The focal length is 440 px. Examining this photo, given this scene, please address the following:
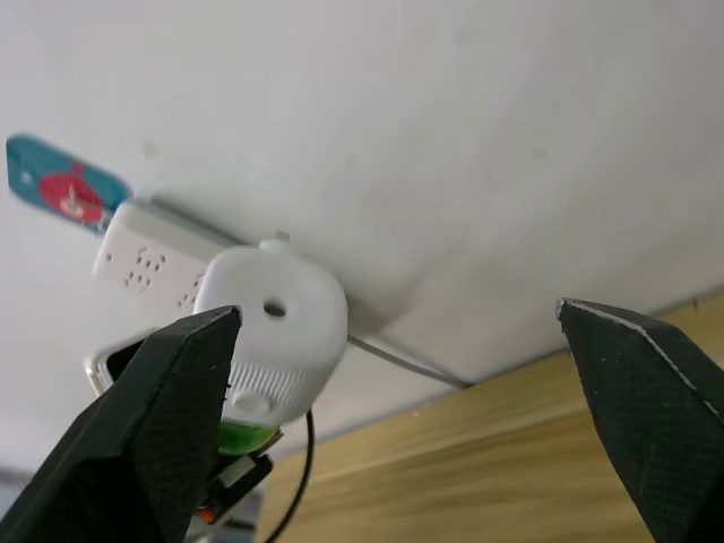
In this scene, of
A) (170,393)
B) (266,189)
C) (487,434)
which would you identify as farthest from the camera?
(487,434)

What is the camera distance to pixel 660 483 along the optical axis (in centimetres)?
7.0

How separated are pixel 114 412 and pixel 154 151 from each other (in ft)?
0.86

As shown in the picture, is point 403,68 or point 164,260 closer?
point 403,68

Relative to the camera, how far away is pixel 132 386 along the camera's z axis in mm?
66

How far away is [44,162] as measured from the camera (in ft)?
0.98

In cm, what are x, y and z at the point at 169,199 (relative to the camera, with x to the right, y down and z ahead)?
(-13.7, -4.9, 31.0)

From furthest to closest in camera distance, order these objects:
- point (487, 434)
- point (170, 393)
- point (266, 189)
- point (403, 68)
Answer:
point (487, 434)
point (266, 189)
point (403, 68)
point (170, 393)

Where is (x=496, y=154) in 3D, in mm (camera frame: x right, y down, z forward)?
(77, -66, 253)

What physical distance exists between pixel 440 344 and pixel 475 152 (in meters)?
0.22

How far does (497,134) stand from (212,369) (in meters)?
0.21

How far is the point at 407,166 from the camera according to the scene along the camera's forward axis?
26.8 cm

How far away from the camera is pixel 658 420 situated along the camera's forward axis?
6.9cm

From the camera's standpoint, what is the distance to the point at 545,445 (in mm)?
349

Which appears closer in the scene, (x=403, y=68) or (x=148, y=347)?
(x=148, y=347)

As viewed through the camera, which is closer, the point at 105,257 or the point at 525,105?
the point at 525,105

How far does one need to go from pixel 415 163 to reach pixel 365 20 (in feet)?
0.28

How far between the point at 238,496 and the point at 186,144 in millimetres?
207

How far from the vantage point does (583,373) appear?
3.77 inches

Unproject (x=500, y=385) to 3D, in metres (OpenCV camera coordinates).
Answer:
(0.131, 0.111, 0.416)

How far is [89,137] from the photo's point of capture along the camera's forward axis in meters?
0.28

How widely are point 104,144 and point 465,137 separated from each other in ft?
0.75

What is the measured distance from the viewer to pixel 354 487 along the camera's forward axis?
529mm
